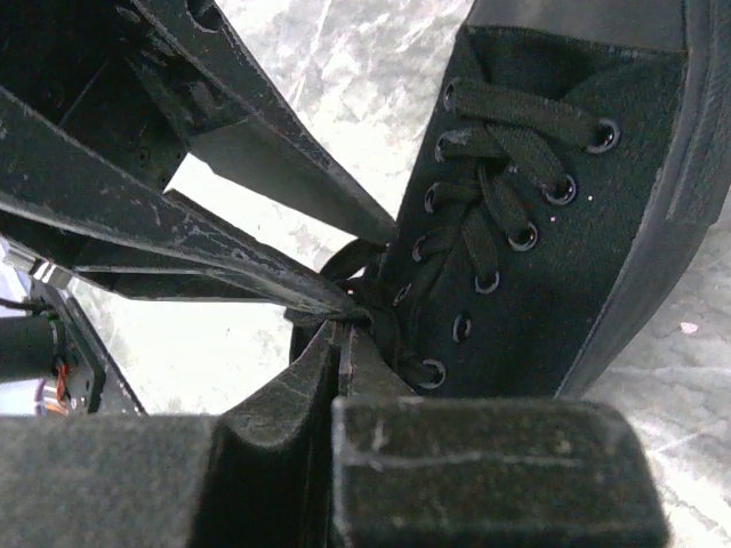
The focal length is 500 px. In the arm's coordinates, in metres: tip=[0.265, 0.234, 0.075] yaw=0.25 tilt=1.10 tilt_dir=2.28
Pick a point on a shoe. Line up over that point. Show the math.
Shoe: pixel (580, 147)
Where the gripper would land: (463, 324)
Offset right in the image ≈ 0.060 m
Offset up in the image ≈ 0.051 m
Image right, in the arm's axes = (cos(yaw), sin(yaw)) = (cos(0.25), sin(0.25)) = (0.969, 0.247)
Image up, in the arm's axes = (-sin(yaw), cos(yaw)) = (-0.247, 0.969)
Move = offset right * image right + offset up * image up = 0.060 * (0.969, 0.247) + 0.051 * (-0.247, 0.969) = (0.046, 0.064) m
New position = tip + move = (0.265, 0.234) + (0.046, 0.064) = (0.311, 0.298) m
Distance to move = sqrt(0.046^2 + 0.064^2) = 0.079 m
Lined up to begin with (within 0.02 m)? 0.079 >= 0.02, so no
